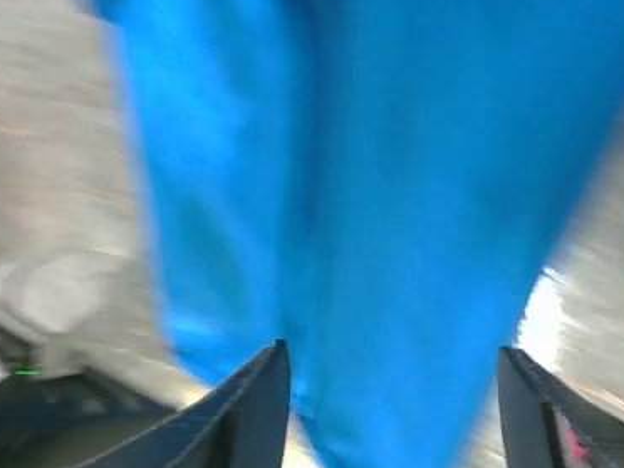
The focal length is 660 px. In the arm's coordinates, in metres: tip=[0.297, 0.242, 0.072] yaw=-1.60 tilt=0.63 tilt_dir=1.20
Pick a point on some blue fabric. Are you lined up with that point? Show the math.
Blue fabric: at (379, 62)
Going straight down, the gripper lands at: (506, 241)
Gap right in the picture ≈ -0.041 m
Gap up in the picture ≈ 0.044 m
Picture right, in the arm's axes = (cos(yaw), sin(yaw)) = (cos(-1.60), sin(-1.60)) = (-0.029, -1.000)
Picture up, in the arm's axes = (-sin(yaw), cos(yaw)) = (1.000, -0.029)
Move = gap right × picture right + gap up × picture up = -0.041 × (-0.029, -1.000) + 0.044 × (1.000, -0.029) = (0.045, 0.040) m
New position = tip + move = (0.297, 0.242) + (0.045, 0.040) = (0.342, 0.282) m
Length of the move = √(0.045² + 0.040²) = 0.060 m
Lined up (within 0.02 m)? 0.060 ≥ 0.02, so no
